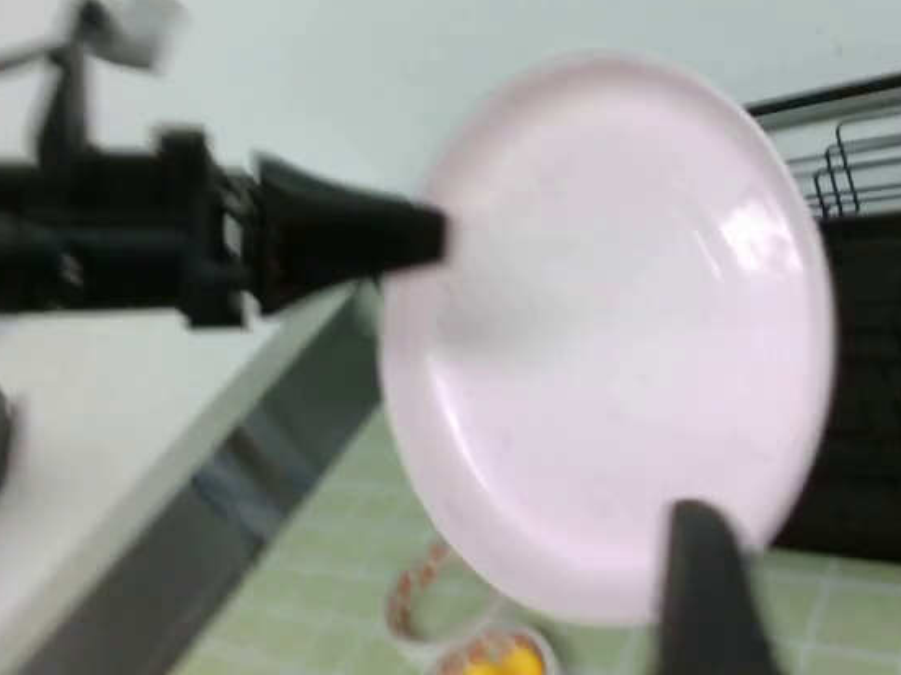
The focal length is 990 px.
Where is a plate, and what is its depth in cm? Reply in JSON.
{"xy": [614, 355], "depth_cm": 35.9}
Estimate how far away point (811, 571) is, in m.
0.523
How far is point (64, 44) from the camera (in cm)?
34.5
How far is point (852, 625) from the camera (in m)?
0.489
